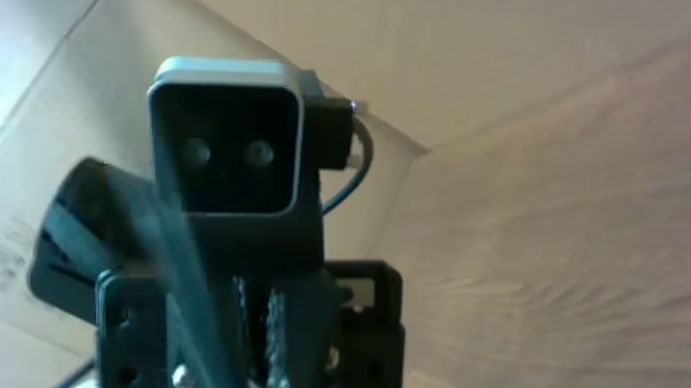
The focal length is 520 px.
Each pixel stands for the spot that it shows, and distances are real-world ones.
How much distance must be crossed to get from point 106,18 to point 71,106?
0.562 ft

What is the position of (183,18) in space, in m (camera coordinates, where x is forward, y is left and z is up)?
(0.938, 0.296, 0.319)

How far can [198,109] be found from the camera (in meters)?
0.14

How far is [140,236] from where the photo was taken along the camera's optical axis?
0.22m

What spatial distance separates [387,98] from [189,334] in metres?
0.79

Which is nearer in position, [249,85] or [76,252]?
[249,85]

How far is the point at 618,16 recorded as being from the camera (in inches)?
20.85

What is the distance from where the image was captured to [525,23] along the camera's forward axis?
0.59m

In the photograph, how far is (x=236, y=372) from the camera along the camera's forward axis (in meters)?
0.12

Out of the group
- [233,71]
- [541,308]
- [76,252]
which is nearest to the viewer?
[233,71]

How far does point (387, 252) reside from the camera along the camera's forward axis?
3.043 ft

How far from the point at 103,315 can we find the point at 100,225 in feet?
0.27

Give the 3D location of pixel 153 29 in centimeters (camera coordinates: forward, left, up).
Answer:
(92.6, 34.9, 29.7)

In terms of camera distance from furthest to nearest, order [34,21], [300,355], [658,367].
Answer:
[34,21]
[658,367]
[300,355]

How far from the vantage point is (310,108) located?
0.15 metres

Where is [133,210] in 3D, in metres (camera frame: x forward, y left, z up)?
(0.226, 0.095, -0.007)

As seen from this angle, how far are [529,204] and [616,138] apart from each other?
113mm

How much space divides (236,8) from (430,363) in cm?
63.5

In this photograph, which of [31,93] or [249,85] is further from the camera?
[31,93]

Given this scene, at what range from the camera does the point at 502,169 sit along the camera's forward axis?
27.64 inches

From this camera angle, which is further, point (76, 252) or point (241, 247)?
point (76, 252)

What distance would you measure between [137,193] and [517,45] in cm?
52.3

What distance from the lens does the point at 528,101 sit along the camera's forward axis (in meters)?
0.71
